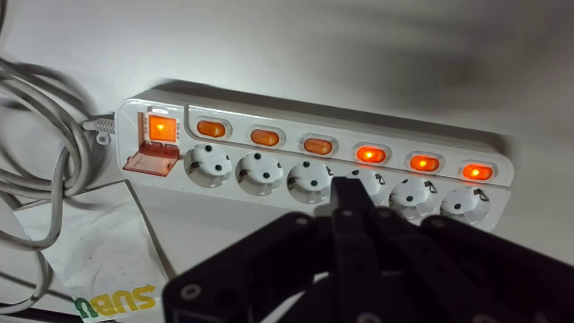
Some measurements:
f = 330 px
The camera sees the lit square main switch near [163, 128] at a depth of 26 cm.
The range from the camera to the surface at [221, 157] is 28 cm.
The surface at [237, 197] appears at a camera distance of 28 cm.
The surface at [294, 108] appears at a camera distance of 28 cm.
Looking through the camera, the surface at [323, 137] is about 26 cm away.
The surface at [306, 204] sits 28 cm from the camera.
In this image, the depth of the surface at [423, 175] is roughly 26 cm.
